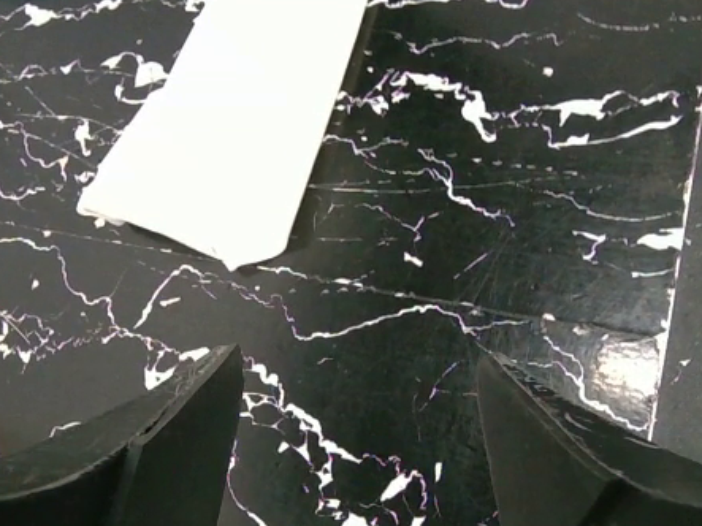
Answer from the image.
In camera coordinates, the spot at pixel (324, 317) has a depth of 24.4 centimeters.
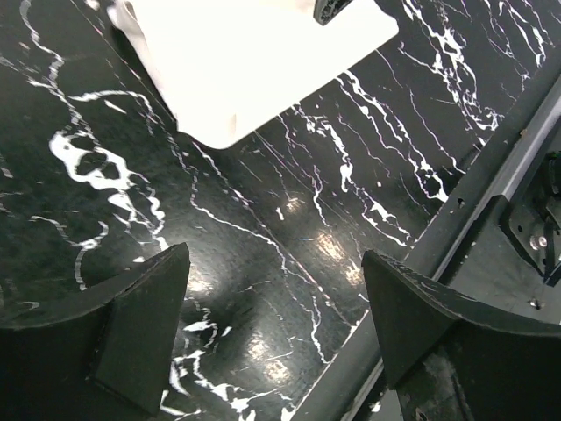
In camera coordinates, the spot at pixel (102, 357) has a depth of 7.6 centimeters.
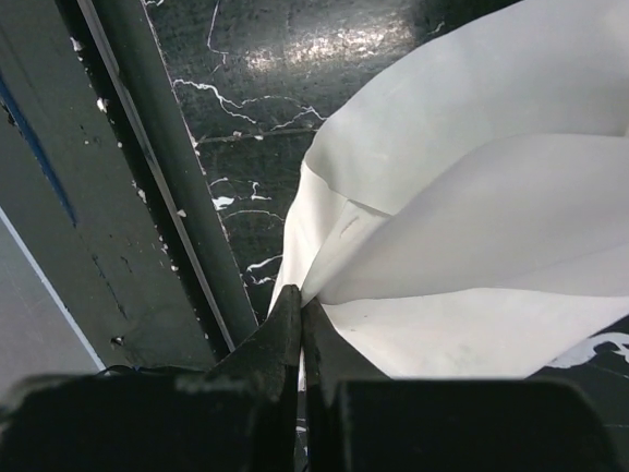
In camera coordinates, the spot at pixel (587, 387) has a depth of 21.2 centimeters.
